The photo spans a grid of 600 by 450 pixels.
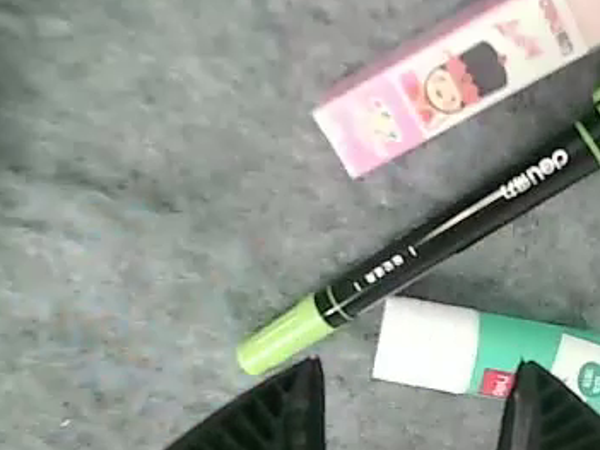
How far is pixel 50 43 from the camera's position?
0.553ft

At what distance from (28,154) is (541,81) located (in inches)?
4.43

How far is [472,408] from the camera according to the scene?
19.2cm

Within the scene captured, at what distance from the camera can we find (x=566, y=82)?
0.157 metres

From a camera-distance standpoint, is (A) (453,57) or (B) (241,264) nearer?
(A) (453,57)

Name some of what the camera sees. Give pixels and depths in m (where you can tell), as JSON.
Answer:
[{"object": "glue stick", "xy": [554, 363]}, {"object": "green pen", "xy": [513, 180], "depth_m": 0.157}]

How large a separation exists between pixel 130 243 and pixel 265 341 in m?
0.039

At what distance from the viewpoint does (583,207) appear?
6.57 inches

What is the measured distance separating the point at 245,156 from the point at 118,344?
0.201ft

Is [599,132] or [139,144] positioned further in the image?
[139,144]

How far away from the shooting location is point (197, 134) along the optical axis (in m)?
0.172

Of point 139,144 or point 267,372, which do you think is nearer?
point 139,144

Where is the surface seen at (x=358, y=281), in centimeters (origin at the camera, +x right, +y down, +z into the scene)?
(1.3, 1.3, 17.3)

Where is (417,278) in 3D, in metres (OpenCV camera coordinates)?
(0.026, 0.012, 0.171)

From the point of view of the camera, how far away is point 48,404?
0.686ft

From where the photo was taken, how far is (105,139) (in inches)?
6.92

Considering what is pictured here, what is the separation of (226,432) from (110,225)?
0.086 meters

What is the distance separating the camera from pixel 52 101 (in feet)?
0.570
